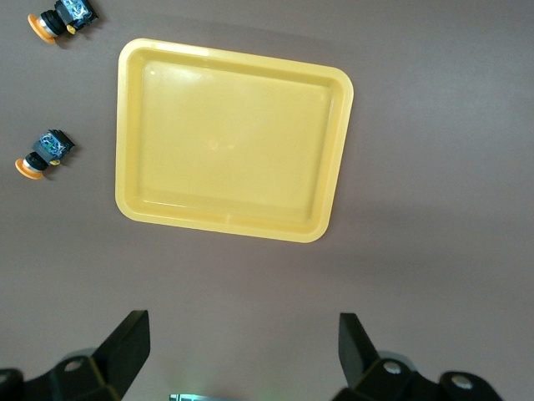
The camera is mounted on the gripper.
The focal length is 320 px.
<question>Locate a yellow tray with one point.</question>
<answer>(217,225)</answer>
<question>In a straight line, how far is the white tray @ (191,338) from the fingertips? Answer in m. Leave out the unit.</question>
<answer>not in view</answer>
